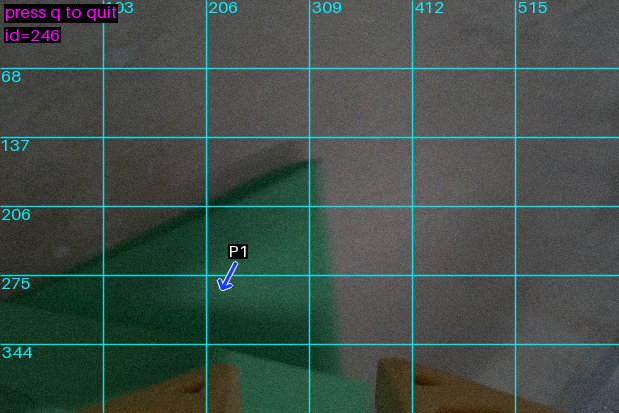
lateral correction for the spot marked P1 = left
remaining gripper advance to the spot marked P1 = 19mm
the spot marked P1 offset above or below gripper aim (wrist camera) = 9mm up
